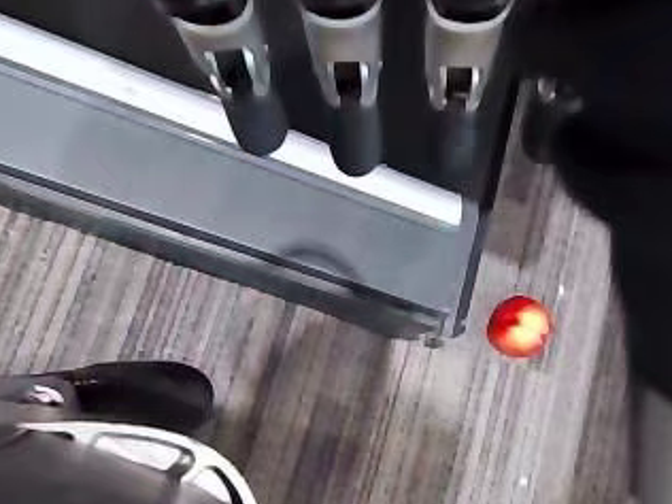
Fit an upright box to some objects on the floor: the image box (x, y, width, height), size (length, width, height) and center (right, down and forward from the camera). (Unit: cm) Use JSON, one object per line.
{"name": "red ball", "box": [487, 296, 66, 61], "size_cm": [5.5, 5.1, 4.9], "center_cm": [17.2, 7.3, 59.8]}

